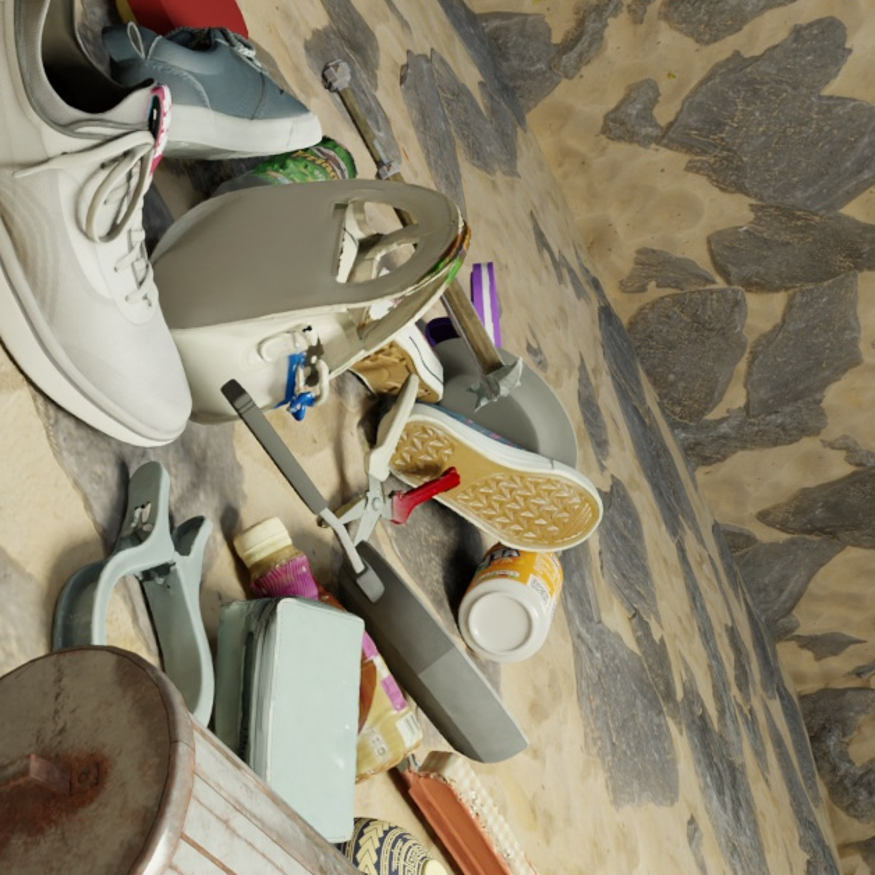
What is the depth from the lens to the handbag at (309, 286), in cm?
79.5
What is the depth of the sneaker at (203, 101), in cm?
89.9
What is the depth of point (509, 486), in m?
1.10
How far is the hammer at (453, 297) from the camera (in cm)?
106.9
